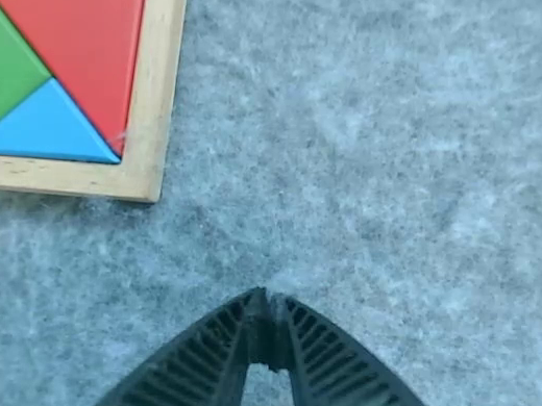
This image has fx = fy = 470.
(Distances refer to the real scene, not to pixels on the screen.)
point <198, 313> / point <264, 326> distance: 0.030 m
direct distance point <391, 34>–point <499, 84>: 0.035 m
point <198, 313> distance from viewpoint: 0.136 m
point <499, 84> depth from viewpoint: 0.135 m
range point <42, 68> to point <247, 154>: 0.066 m
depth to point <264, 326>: 0.113 m
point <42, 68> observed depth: 0.145 m
